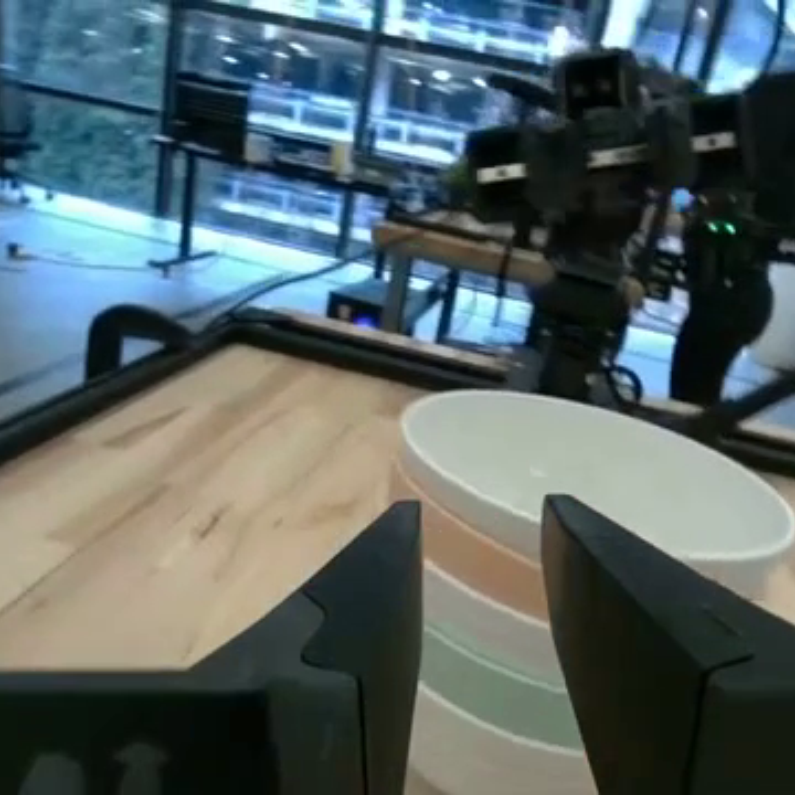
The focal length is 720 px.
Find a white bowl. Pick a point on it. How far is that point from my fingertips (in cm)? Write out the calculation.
Where the fingertips would meet: at (479, 530), depth ≈ 11.0 cm
White bowl: at (502, 449), depth ≈ 31.9 cm
Ahead = object depth − fingertip depth = 31.9 − 11.0 = 20.9 cm
Right of the fingertips ≈ 2.9 cm
Down from the fingertips ≈ 0.1 cm
Distance = √(ahead² + right² + down²) = √(20.9² + 2.9² + 0.1²) = 21.1 cm
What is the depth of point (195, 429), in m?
0.572
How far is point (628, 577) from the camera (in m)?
0.077
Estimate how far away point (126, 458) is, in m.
0.507
